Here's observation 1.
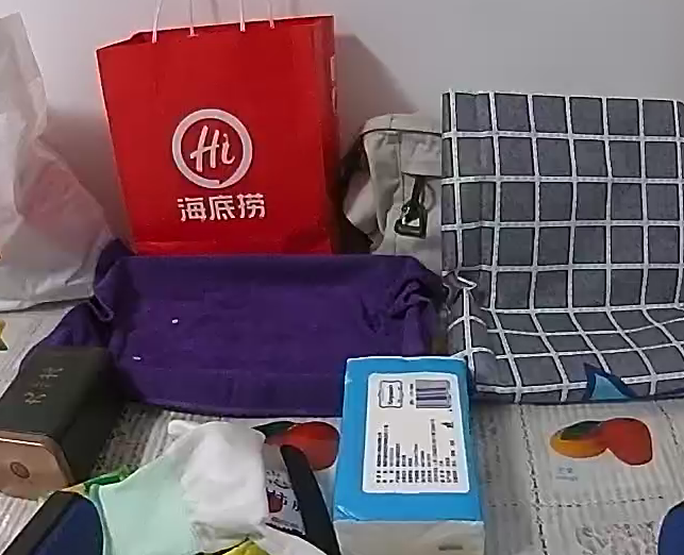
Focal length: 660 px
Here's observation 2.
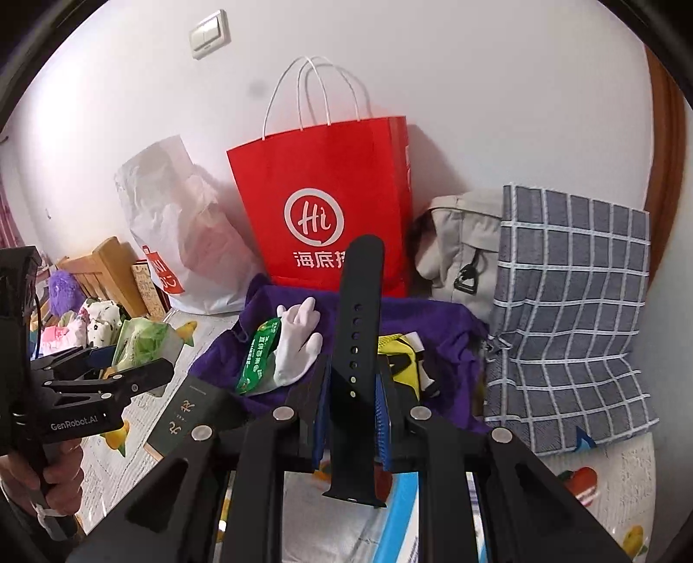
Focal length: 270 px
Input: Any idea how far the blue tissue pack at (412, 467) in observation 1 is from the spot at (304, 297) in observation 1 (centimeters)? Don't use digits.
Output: thirty-one centimetres
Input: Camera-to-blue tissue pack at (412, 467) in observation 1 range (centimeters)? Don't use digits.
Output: thirty-nine centimetres
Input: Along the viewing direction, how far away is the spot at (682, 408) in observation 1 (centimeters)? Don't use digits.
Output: forty-nine centimetres
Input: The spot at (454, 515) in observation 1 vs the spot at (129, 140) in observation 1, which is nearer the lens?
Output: the spot at (454, 515) in observation 1
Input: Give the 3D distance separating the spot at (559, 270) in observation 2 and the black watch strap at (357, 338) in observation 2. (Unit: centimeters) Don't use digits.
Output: twenty-six centimetres
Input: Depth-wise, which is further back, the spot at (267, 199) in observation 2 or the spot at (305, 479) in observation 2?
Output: the spot at (267, 199) in observation 2
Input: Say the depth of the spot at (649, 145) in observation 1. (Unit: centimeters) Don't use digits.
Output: sixty centimetres
